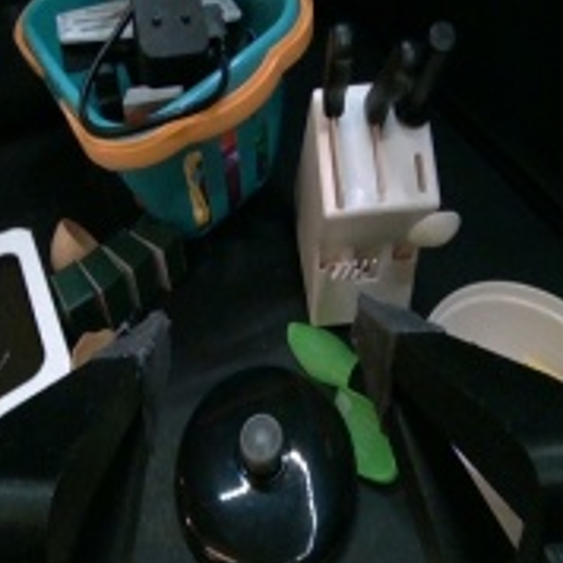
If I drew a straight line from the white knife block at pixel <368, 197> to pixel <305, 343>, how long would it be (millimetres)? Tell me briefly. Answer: My estimate is 99 mm.
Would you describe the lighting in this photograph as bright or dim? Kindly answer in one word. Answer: Dim
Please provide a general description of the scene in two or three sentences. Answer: Several household items rest on a dark surface, viewed from between two black gripper fingers. A teal basket with an orange rim holds a black device and a cable, and a pale knife block holding dark-handled utensils stands nearby. A glossy black rounded object with a knob, a green two-lobed item, a dark green segmented object and parts of pale containers are also visible.
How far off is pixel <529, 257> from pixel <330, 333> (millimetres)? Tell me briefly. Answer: Roughly 161 mm.
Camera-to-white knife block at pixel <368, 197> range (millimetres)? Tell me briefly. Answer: Estimated at 278 mm.
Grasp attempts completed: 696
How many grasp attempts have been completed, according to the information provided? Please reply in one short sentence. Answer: A total of 696 grasp attempts have been completed.
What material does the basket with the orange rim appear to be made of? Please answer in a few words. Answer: It appears to be plastic.
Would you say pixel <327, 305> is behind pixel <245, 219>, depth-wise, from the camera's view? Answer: nope
